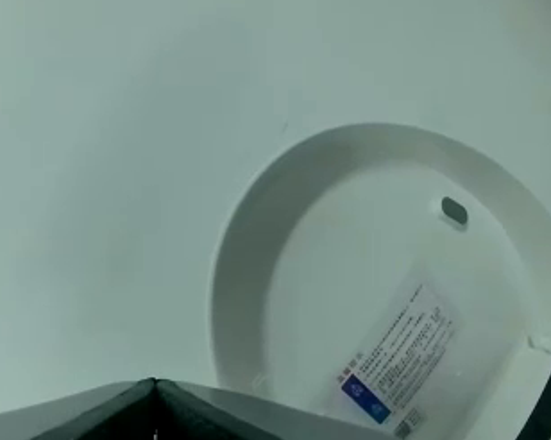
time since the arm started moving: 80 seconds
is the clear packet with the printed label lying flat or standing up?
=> it's lying flat.
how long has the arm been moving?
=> it's been moving for 80 seconds.
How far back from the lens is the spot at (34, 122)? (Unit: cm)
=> 24.1 cm.
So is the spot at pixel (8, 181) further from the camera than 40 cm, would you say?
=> Nope.
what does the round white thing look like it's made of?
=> smooth white plastic
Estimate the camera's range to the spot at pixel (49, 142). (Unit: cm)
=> 24.6 cm.
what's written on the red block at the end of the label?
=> that block on the label is blue, not red.
